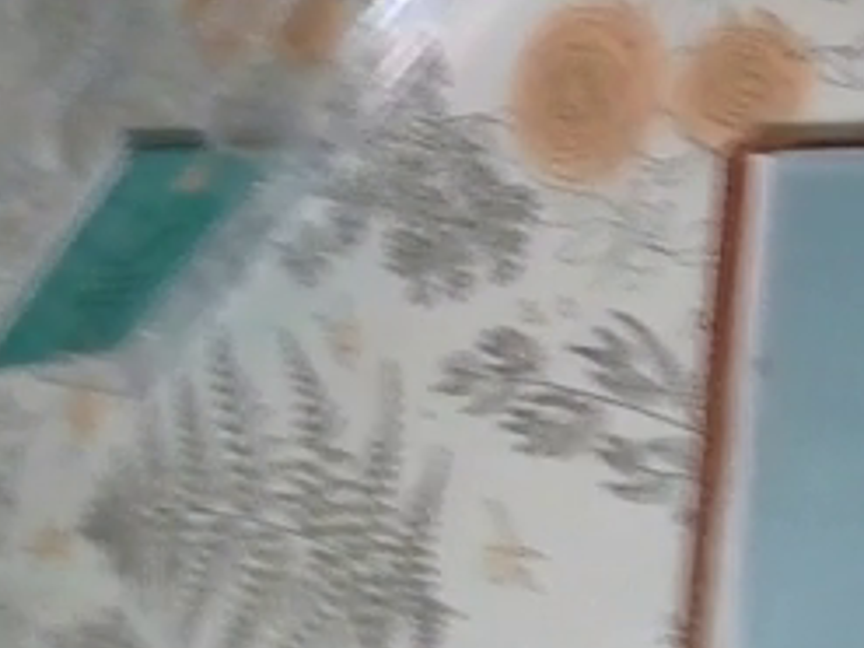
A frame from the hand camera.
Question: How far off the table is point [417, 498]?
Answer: 0 inches

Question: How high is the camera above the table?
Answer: 9 inches

